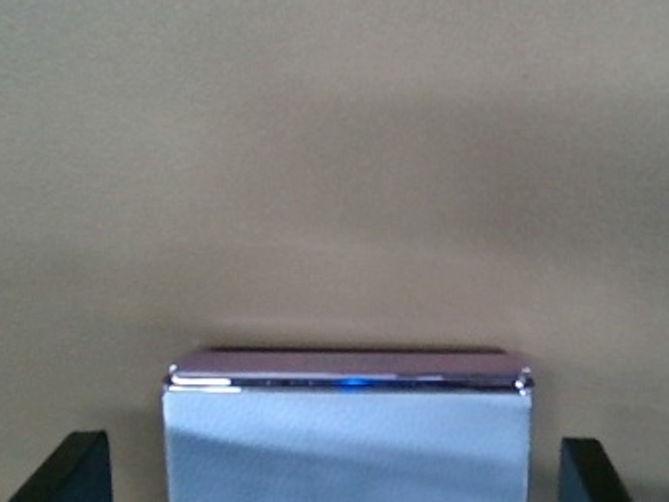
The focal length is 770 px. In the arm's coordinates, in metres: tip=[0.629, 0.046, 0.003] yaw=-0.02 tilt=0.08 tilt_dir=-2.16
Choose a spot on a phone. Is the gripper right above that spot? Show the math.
Phone: pixel (345, 495)
Going straight down, the gripper lands at: (342, 457)
Gap right in the image ~ 0.001 m
Gap up in the image ~ -0.005 m
Image right, in the arm's axes = (cos(yaw), sin(yaw)) = (cos(-0.02), sin(-0.02)) = (1.000, -0.020)
Image up, in the arm's axes = (-sin(yaw), cos(yaw)) = (0.020, 1.000)
Move = gap right * image right + gap up * image up = 0.001 * (1.000, -0.020) + (-0.005) * (0.020, 1.000) = (0.001, -0.005) m
Goal = tip + move = (0.629, 0.046) + (0.001, -0.005) = (0.630, 0.041) m
Distance to move = sqrt(0.001**2 + (-0.005)**2) = 0.005 m
Lined up (within 0.02 m)? 0.005 < 0.02, so yes
